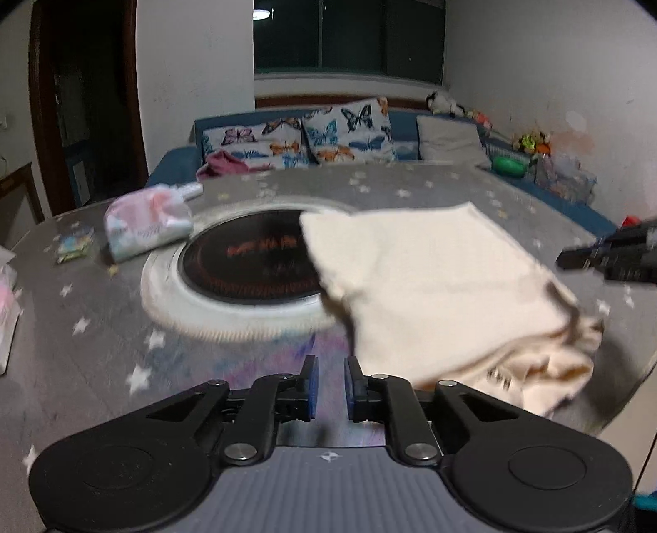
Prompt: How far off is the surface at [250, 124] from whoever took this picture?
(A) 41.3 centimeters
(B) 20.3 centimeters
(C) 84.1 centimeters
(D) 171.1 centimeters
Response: D

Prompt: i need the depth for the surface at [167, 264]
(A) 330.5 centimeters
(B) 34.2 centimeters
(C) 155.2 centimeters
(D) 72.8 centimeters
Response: B

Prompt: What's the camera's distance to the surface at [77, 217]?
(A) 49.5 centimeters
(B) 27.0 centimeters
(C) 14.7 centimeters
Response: A

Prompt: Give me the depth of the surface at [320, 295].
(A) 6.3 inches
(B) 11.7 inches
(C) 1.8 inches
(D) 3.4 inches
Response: B

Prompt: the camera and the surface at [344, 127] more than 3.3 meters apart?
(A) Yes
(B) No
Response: B

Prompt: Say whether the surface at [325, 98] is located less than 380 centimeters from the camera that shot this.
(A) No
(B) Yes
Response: B

